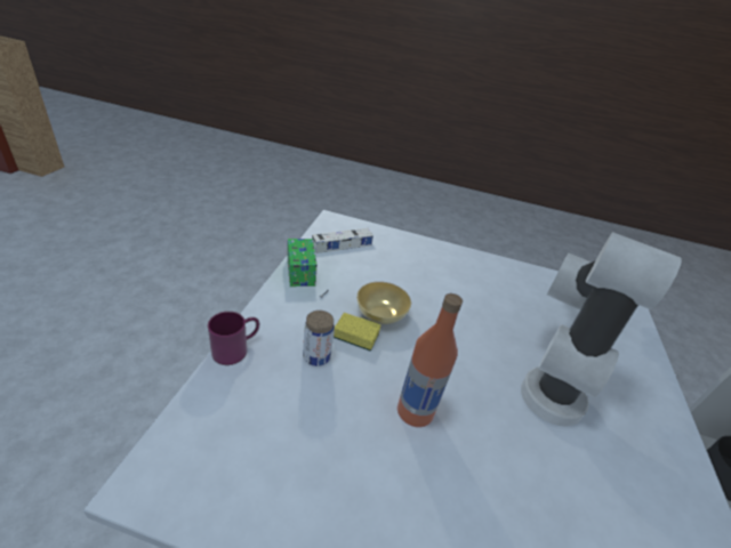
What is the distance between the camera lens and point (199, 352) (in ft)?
5.861

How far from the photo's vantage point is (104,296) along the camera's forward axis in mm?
1971

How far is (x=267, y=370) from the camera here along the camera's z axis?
88.0 cm

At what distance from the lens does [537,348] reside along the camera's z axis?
103.8 cm

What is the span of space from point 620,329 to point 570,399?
0.183 metres

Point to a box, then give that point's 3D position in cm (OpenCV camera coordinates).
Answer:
(302, 263), at (-16.1, -2.8, 106.8)

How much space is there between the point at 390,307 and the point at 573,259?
1.442 feet

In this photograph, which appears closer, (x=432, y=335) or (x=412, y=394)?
(x=432, y=335)

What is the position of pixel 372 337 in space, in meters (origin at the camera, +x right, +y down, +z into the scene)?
(0.017, 0.143, 0.949)

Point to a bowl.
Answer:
(383,301)

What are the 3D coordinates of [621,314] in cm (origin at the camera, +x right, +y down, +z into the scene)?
(45.5, 7.2, 74.6)

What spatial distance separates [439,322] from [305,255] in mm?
510

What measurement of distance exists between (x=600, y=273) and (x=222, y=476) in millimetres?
732

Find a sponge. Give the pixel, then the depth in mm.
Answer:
(356,331), 957 mm

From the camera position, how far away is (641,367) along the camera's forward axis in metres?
1.034

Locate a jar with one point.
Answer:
(318, 338)

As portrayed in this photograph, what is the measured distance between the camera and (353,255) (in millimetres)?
1252

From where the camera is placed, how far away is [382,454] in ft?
2.510

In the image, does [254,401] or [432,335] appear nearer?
[432,335]

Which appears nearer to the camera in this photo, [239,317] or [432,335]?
[432,335]

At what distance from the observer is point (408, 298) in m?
1.052
